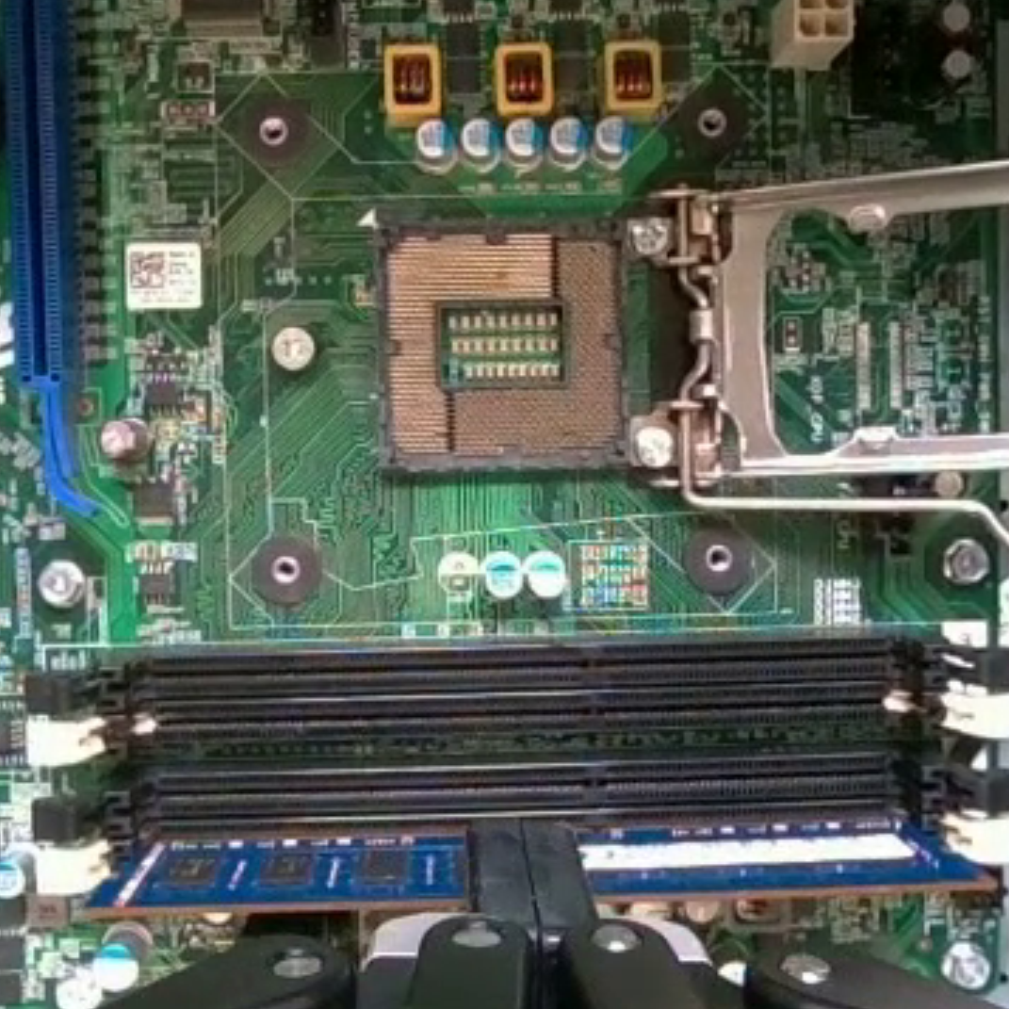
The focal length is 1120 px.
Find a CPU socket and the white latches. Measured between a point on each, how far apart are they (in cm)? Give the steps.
CPU socket: pixel (504, 337), depth ≈ 19.2 cm
White latches: pixel (984, 843), depth ≈ 18.0 cm
Gap across the image ≈ 11.4 cm
Depth gap = 19.2 − 18.0 = 1.2 cm
Straight-line distance = √(gap across the image² + depth gap²) = √(11.4² + 1.2²) = 11.5 cm
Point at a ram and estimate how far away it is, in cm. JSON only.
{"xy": [388, 871], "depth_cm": 17.7}
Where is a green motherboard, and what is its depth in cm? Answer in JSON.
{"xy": [303, 504], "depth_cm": 19.4}
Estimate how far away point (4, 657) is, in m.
0.20
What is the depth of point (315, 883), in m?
0.18
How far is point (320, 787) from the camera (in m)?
0.19
